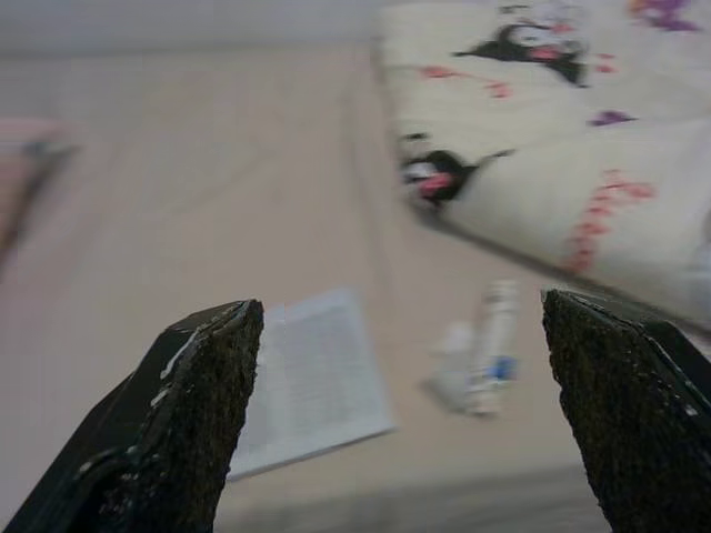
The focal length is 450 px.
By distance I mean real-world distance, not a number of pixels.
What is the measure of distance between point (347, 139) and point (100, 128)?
447mm

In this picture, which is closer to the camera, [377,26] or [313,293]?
[313,293]

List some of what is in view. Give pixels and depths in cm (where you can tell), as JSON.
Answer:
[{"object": "small clear packet", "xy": [454, 376]}, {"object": "white leaflet", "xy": [317, 388], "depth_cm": 43.4}]

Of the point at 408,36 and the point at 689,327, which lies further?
the point at 408,36

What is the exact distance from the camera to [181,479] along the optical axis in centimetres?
6.6

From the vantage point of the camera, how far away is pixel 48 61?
0.955 metres

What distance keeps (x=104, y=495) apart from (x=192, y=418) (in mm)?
16

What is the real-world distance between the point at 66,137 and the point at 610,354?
3.081ft

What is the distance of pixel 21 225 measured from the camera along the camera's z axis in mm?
609

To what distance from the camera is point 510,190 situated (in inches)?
18.78

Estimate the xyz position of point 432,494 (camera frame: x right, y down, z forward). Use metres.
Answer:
(0.065, 0.194, 0.401)

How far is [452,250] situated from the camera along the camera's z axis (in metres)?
0.538

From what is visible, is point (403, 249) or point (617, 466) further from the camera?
point (403, 249)

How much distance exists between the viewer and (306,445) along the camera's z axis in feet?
1.341

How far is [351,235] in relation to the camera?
1.888 ft

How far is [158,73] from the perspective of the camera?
2.963ft

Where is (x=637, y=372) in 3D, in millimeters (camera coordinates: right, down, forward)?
(43, 15, 70)

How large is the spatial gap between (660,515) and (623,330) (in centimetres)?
2.6
